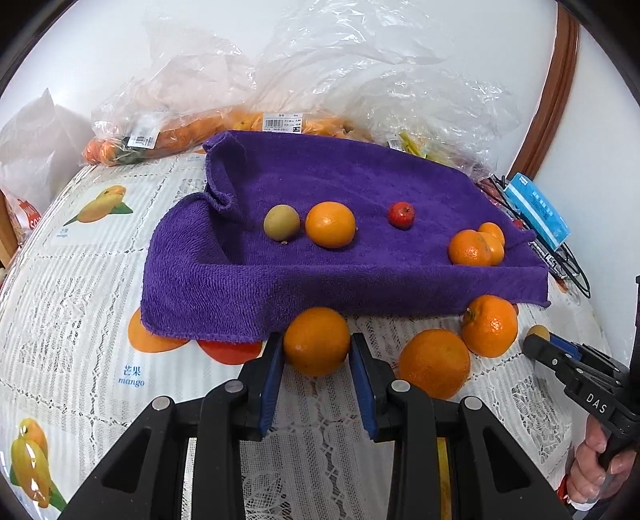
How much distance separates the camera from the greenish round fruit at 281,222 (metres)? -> 0.158 m
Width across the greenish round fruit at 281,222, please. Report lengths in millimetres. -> 24 mm
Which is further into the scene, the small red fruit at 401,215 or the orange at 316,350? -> the small red fruit
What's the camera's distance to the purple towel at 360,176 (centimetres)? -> 26.0 cm
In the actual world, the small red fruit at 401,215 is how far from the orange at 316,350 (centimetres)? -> 14.9 cm
